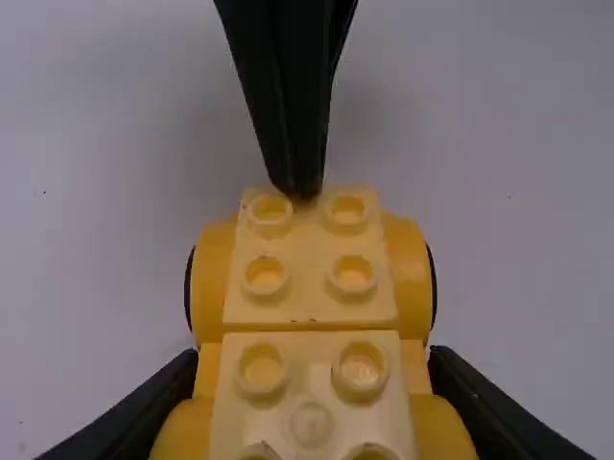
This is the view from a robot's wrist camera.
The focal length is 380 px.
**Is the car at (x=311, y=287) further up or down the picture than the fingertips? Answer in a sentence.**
In the picture, the car at (x=311, y=287) appears further up.

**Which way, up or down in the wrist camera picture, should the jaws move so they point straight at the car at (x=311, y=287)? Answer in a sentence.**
Seen from the hand camera, aiming at the car at (x=311, y=287) calls for a shift up.

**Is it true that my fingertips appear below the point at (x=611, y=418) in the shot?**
No.

